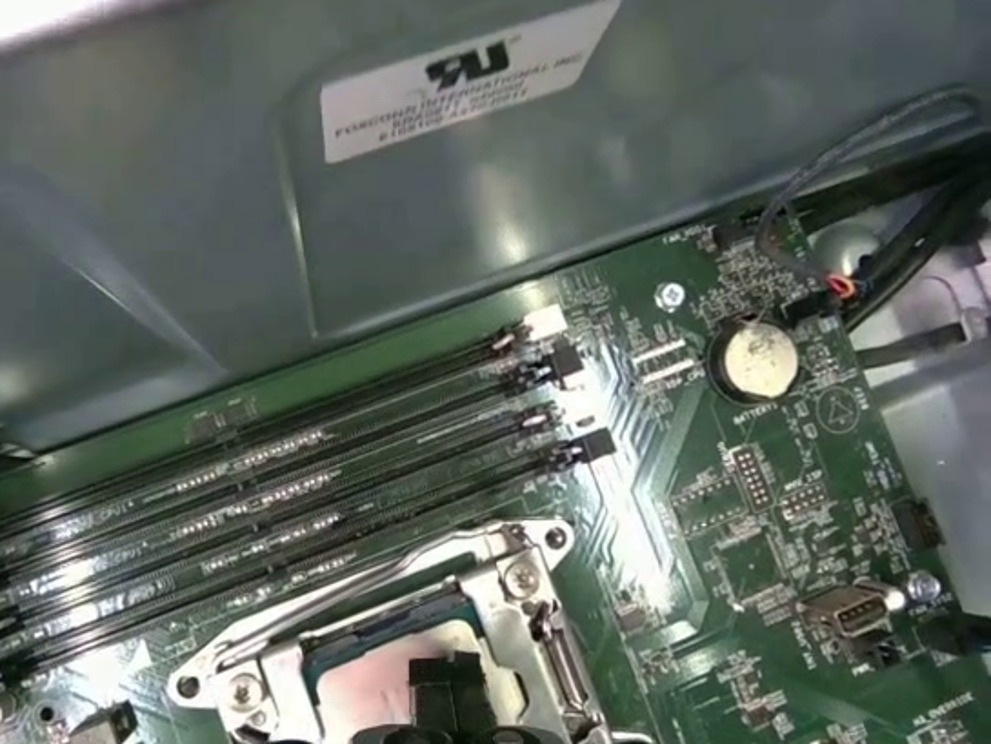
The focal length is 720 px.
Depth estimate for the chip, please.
16.5 cm
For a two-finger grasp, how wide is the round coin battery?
2.3 cm
